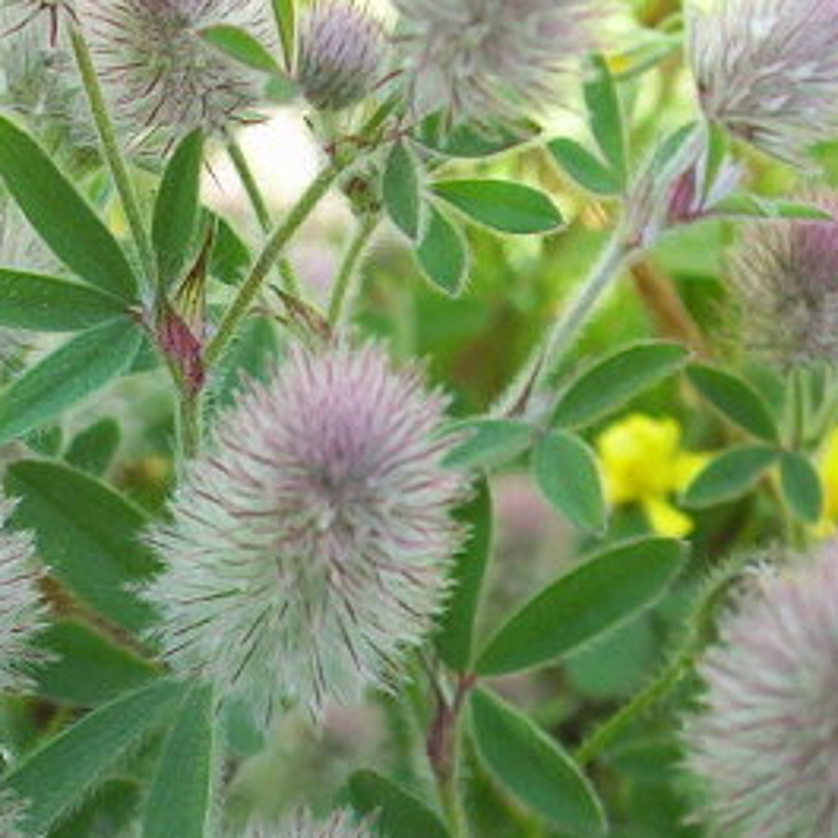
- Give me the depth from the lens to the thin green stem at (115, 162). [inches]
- Estimated at 6.5 in.
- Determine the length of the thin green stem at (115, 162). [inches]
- around 0.6 in
